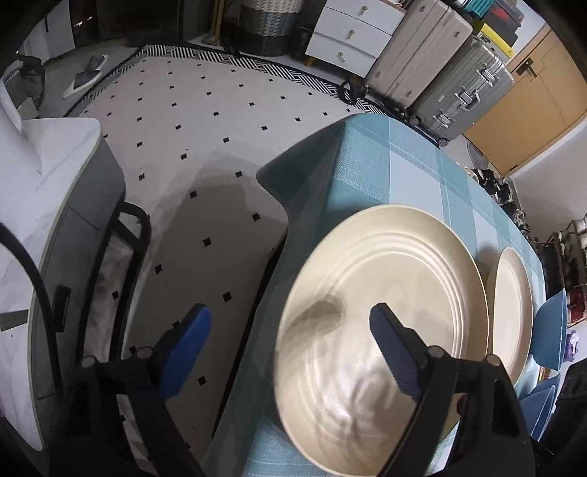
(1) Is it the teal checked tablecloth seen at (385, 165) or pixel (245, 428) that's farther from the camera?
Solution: teal checked tablecloth seen at (385, 165)
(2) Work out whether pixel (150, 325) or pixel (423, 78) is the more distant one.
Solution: pixel (423, 78)
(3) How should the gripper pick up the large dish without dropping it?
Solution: Grip it firmly but gently by the rim, and keep it level while lifting.
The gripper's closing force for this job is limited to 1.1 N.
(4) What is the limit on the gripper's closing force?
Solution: 1.1 N
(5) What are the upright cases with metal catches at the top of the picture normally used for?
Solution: Carrying belongings when travelling
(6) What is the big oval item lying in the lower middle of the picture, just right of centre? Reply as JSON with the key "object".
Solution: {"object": "cream oval plate"}
